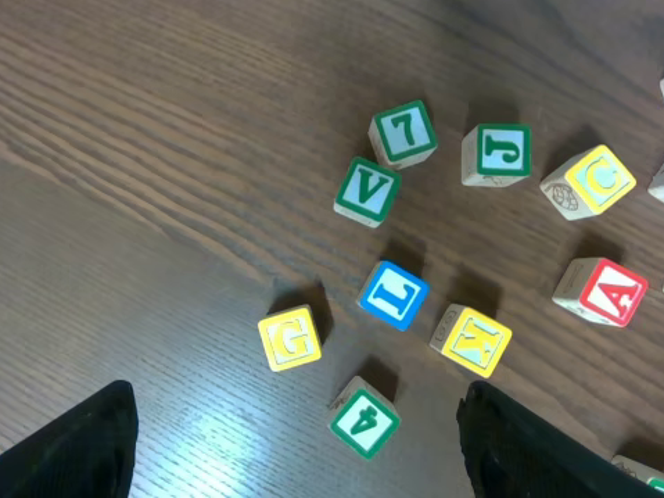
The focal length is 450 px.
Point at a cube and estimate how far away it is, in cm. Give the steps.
Pixel: (399, 131)
Opposite edges: (373, 147), (431, 126)
Span in the image = sqrt((431 - 373)^2 + (147 - 126)^2) = 62 px
Real span: about 3.5 cm
Depth = focal length * real span / span in the image = 450 * 3.5 / 62 = 25.4 cm
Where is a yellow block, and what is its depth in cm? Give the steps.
Pixel: (289, 336)
Opposite edges: (282, 313), (297, 365)
Span in the image = sqrt((297 - 282)^2 + (365 - 313)^2) = 54 px
Real span: about 3.0 cm
Depth = focal length * real span / span in the image = 450 * 3.0 / 54 = 25.0 cm
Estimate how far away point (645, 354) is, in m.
0.271
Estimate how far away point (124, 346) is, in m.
0.292
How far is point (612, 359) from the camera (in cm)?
27.2
